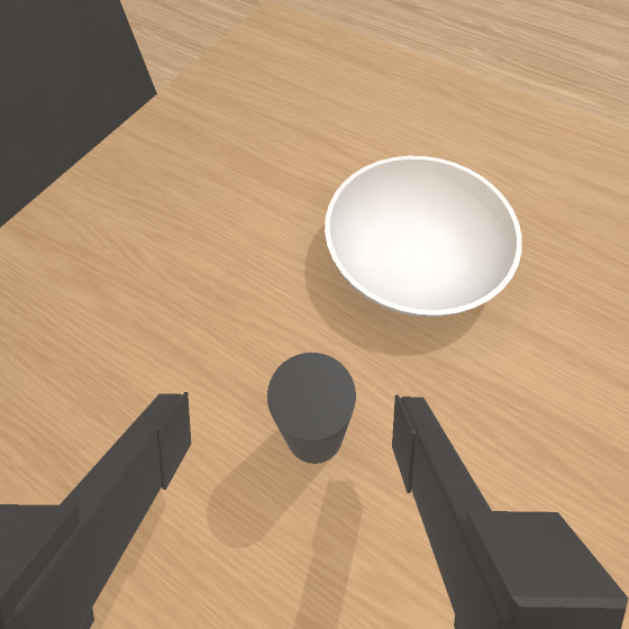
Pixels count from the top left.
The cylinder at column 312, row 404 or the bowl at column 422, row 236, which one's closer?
The cylinder.

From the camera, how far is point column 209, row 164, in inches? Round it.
Approximately 12 inches.

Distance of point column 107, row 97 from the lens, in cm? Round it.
Approximately 57 centimeters.

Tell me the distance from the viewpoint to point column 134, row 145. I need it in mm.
Approximately 310 millimeters.

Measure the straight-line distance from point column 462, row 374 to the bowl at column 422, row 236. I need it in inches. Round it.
Approximately 4 inches.

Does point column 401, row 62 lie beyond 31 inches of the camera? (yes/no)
No.

